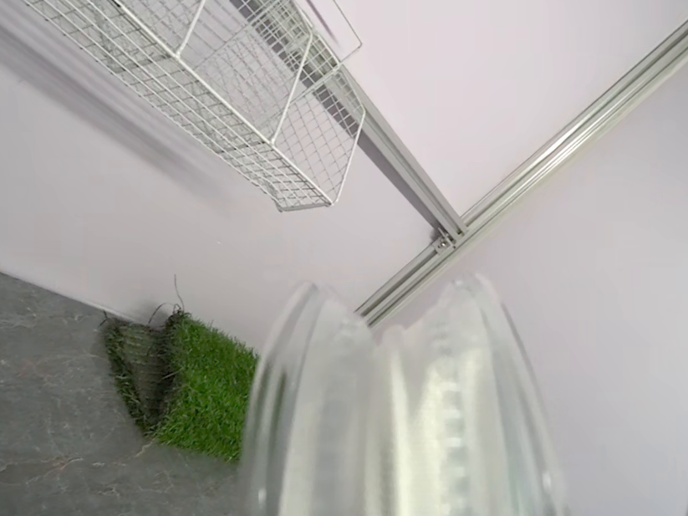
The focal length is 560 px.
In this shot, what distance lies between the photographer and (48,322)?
0.618 m

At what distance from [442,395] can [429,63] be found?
68.4 cm

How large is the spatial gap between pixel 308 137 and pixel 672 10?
651mm

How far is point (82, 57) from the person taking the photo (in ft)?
1.764

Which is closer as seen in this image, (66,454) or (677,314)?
(66,454)

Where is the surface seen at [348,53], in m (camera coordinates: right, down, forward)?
(0.008, -0.221, 0.637)

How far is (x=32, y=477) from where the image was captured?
48.9cm

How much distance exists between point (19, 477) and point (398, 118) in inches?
21.32

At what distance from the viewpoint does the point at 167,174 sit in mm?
655

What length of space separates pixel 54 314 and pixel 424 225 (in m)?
0.555

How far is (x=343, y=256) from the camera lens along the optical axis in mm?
898

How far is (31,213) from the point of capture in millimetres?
607

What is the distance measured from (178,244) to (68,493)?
29.9 centimetres

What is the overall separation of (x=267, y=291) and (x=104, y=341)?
25.0cm

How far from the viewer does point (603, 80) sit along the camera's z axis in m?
0.904

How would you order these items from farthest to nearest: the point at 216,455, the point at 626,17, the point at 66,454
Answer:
the point at 626,17
the point at 216,455
the point at 66,454

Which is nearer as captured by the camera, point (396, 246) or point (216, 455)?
point (216, 455)

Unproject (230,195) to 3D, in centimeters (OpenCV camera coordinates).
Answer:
(-13.8, -7.5, 71.6)

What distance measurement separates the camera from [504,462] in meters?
0.071

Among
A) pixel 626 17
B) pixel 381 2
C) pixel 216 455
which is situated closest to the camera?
pixel 381 2

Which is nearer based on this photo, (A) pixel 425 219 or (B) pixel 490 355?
(B) pixel 490 355

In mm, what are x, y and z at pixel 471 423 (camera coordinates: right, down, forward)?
(17, 20, 73)

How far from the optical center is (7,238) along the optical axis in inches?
24.16
